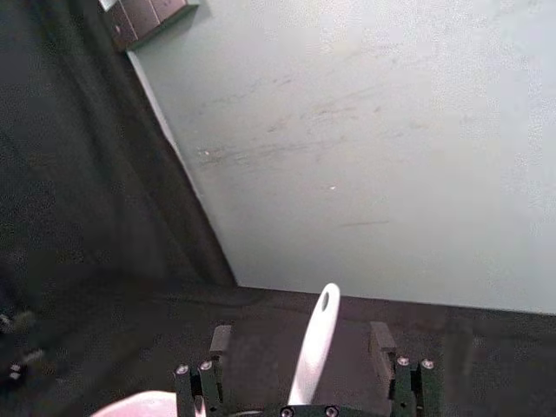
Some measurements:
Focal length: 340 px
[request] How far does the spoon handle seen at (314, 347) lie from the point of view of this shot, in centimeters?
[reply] 17.4 centimetres.
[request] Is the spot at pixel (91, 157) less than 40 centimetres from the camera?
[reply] Nope.
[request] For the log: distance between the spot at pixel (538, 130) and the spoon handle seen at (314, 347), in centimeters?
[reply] 53.7 centimetres.
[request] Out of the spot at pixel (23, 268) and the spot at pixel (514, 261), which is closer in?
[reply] The spot at pixel (514, 261).
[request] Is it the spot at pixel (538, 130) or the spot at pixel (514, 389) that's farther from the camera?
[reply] The spot at pixel (538, 130).
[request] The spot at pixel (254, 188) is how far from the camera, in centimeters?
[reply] 85.7 centimetres.
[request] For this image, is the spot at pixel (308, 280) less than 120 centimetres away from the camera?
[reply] Yep.
